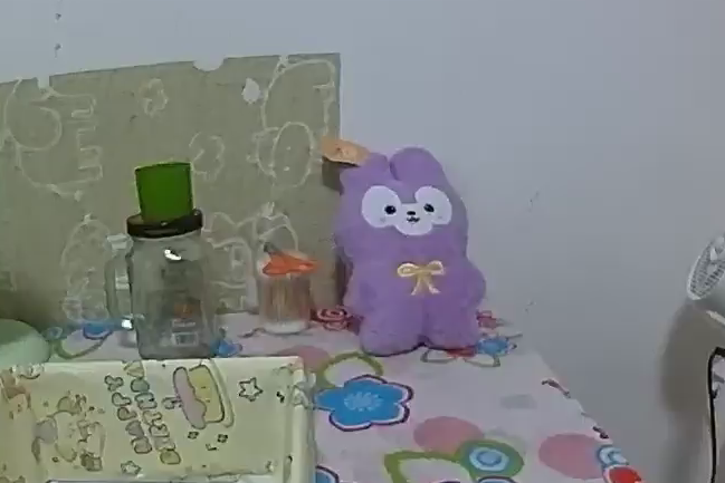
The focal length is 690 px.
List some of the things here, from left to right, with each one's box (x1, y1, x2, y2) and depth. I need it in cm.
- glass jar: [108, 214, 220, 359]; 61.8 cm
- purple plush toy: [334, 148, 485, 355]; 64.8 cm

